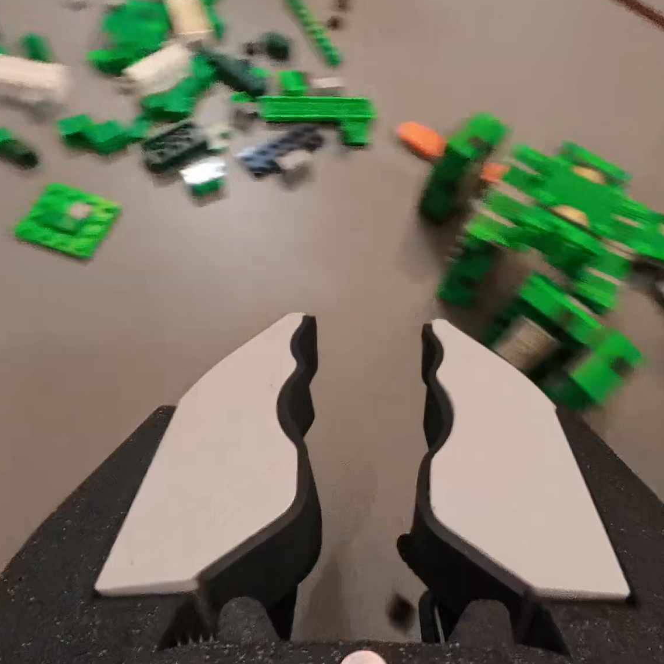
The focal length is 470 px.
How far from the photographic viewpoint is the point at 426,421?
101mm

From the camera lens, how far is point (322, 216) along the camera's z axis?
248 millimetres

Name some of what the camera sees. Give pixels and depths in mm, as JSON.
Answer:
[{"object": "small square green plate", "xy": [67, 220], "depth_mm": 223}, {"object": "larger joined green assembly", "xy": [553, 247], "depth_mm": 180}]

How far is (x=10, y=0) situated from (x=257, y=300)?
235 millimetres

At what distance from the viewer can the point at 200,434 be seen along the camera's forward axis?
3.42 inches

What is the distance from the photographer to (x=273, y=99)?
0.275 metres

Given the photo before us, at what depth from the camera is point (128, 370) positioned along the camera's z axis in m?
0.200

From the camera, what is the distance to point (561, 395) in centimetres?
17.4

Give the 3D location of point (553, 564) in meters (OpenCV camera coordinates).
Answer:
(0.031, 0.033, 0.061)

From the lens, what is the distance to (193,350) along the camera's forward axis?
0.207 meters

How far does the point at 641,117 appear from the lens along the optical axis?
0.317 metres

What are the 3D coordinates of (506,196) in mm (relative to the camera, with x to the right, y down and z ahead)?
(77, -58, 202)
